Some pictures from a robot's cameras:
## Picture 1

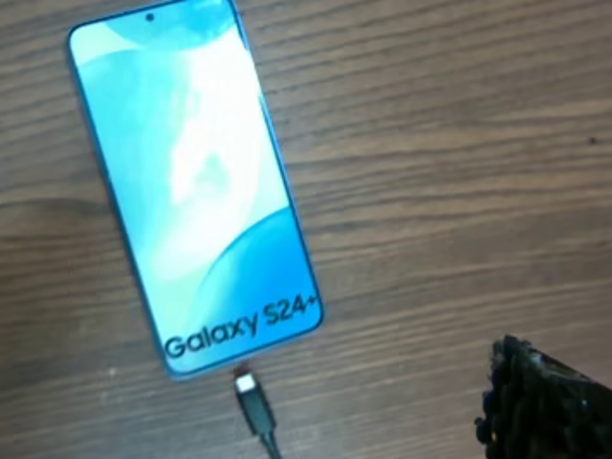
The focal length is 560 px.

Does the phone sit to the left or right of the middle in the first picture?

left

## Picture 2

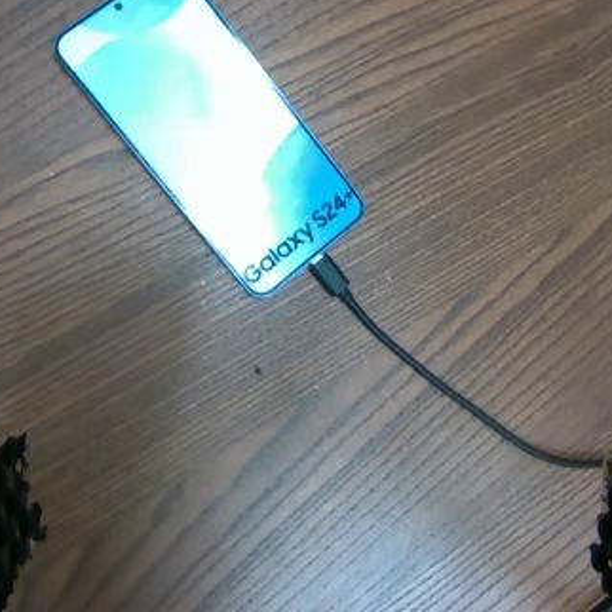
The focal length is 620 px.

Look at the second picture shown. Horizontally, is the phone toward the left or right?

left

